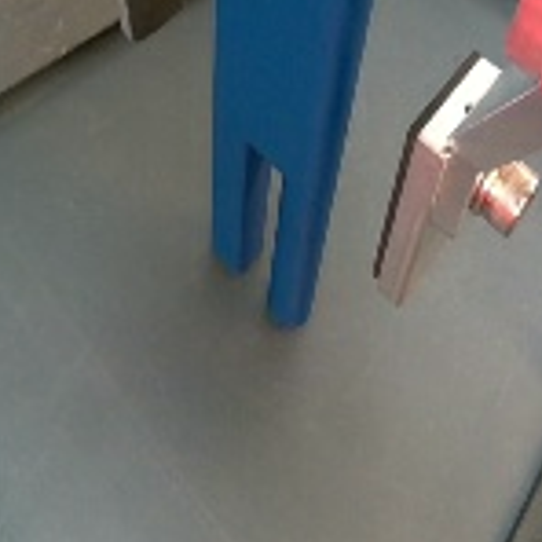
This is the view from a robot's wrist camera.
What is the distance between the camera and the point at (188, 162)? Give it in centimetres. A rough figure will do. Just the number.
22
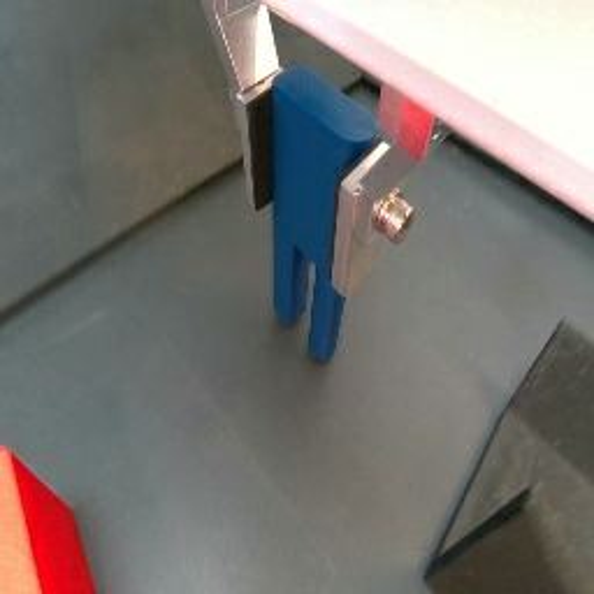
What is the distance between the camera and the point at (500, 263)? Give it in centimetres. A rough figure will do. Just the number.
24
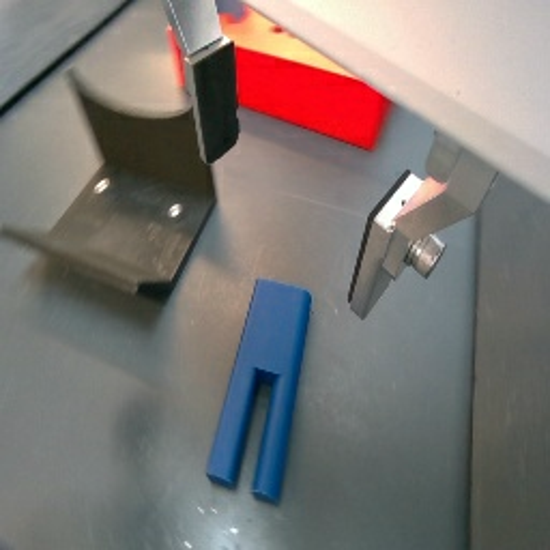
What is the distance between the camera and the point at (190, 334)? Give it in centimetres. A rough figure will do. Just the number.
23
